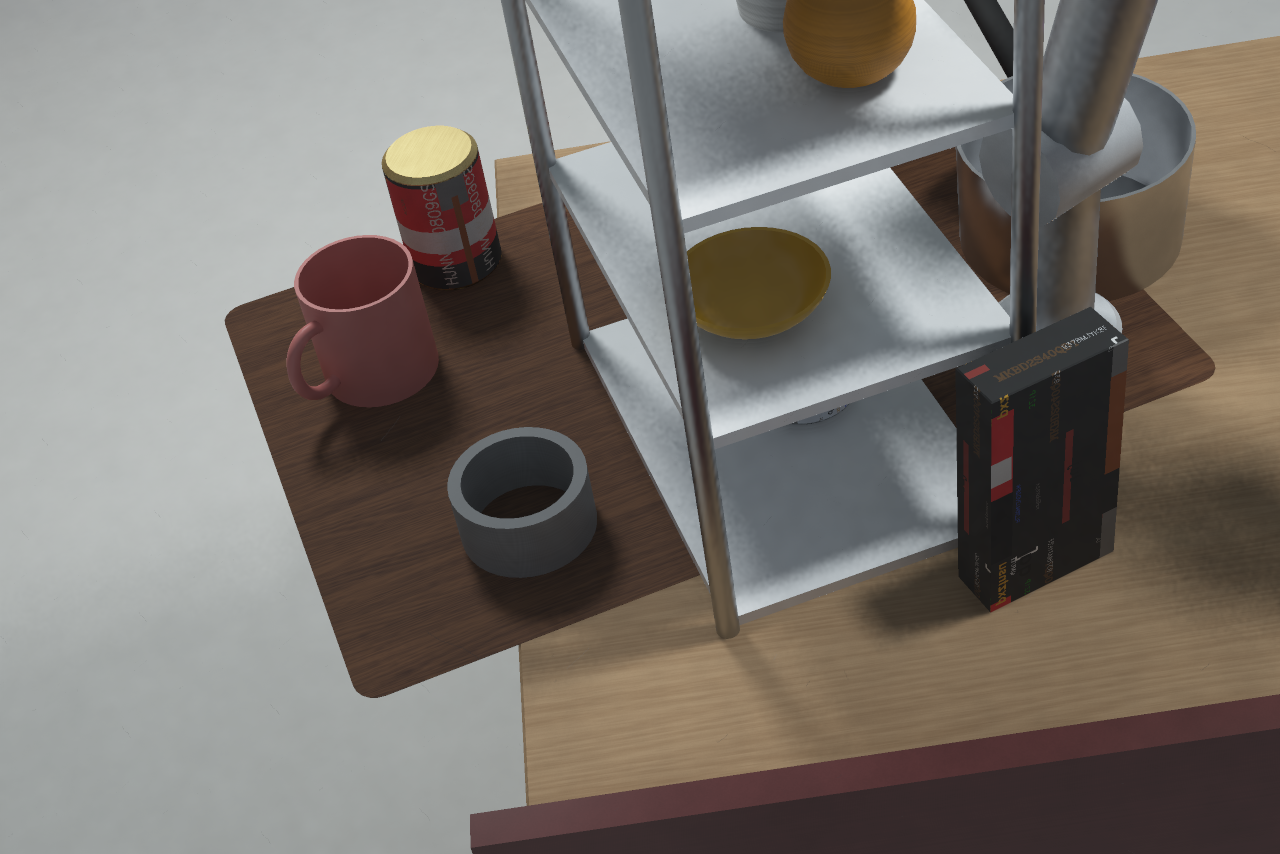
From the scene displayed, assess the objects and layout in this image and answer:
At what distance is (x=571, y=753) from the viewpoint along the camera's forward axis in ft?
3.66

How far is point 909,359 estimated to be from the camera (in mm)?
1082

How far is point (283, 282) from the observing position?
98.30 inches

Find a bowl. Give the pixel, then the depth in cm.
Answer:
(756,281), 114.4 cm

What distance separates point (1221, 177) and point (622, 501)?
54.9 cm

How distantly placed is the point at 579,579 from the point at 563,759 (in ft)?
0.47

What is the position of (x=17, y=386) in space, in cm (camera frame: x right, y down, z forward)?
(-81.2, -5.3, 241.0)

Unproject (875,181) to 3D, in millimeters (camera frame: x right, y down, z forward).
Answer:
(154, -161, 1208)

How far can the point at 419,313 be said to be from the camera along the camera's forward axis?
4.410ft

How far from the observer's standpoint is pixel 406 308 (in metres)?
1.32

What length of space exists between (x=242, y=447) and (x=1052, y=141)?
1.36 m

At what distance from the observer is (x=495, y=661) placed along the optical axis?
197.4cm

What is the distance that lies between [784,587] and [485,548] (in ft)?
0.65

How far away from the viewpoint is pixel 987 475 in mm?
1071

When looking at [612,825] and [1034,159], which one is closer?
[612,825]

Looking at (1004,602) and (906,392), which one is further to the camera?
(906,392)

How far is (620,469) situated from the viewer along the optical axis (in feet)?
4.21

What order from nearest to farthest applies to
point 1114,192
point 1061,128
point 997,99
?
point 997,99 → point 1061,128 → point 1114,192
